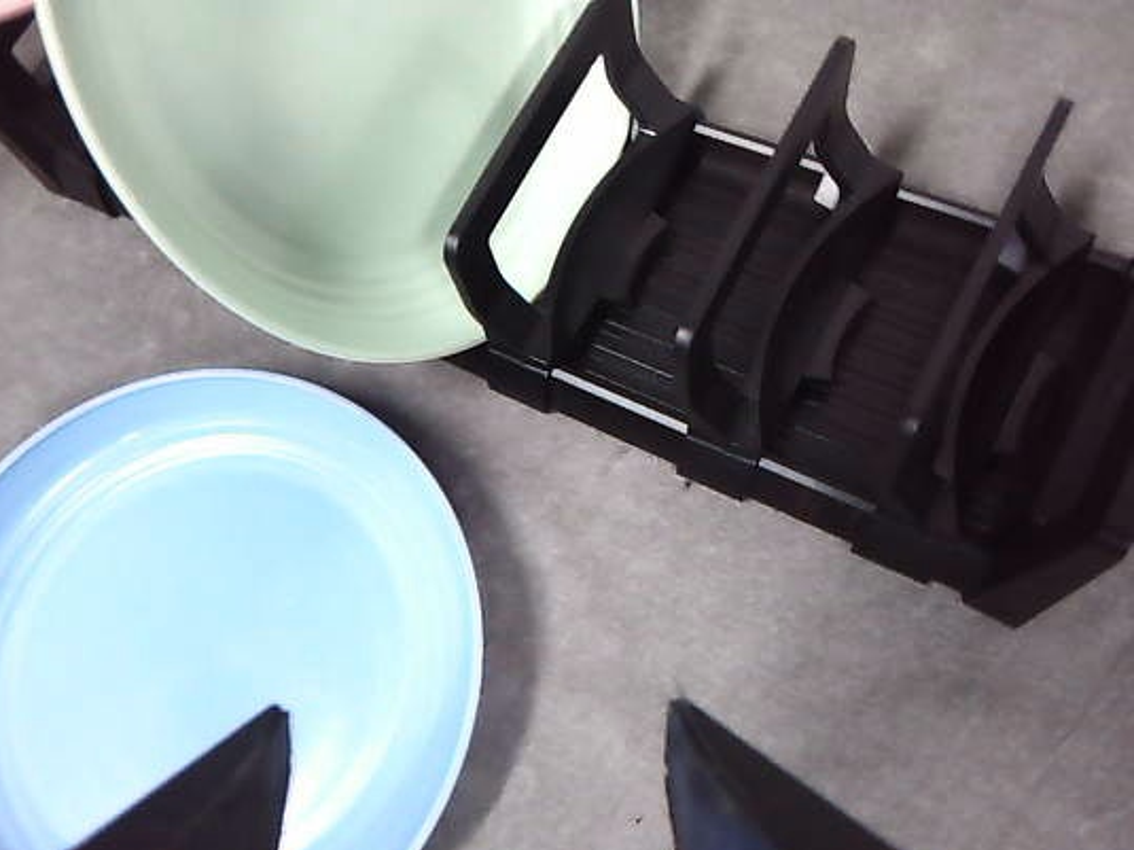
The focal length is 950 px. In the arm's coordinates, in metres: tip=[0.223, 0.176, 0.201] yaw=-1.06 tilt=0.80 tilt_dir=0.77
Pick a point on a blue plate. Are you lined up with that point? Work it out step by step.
Blue plate: at (217, 545)
Where the gripper would land if lowered straight down: (624, 832)
Error right in the picture ≈ -0.134 m
Error up in the picture ≈ 0.094 m
Picture right, in the arm's axes = (cos(yaw), sin(yaw)) = (cos(-1.06), sin(-1.06)) = (0.489, -0.872)
Picture up, in the arm's axes = (-sin(yaw), cos(yaw)) = (0.872, 0.489)
Move = error right * picture right + error up * picture up = -0.134 * (0.489, -0.872) + 0.094 * (0.872, 0.489) = (0.016, 0.163) m
Target = tip + move = (0.223, 0.176) + (0.016, 0.163) = (0.239, 0.339) m
Distance to move = sqrt(0.016^2 + 0.163^2) = 0.164 m
Lined up (within 0.02 m)? 0.164 >= 0.02, so no
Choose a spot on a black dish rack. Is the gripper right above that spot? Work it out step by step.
Black dish rack: at (863, 355)
Where the gripper would land if lowered straight down: (624, 832)
Error right in the picture ≈ 0.084 m
Error up in the picture ≈ 0.144 m
Picture right, in the arm's axes = (cos(yaw), sin(yaw)) = (cos(-1.06), sin(-1.06)) = (0.489, -0.872)
Picture up, in the arm's axes = (-sin(yaw), cos(yaw)) = (0.872, 0.489)
Move = error right * picture right + error up * picture up = 0.084 * (0.489, -0.872) + 0.144 * (0.872, 0.489) = (0.167, -0.003) m
Target = tip + move = (0.223, 0.176) + (0.167, -0.003) = (0.390, 0.173) m
Distance to move = sqrt(0.167^2 + (-0.003)^2) = 0.167 m
Lined up (within 0.02 m)? 0.167 >= 0.02, so no
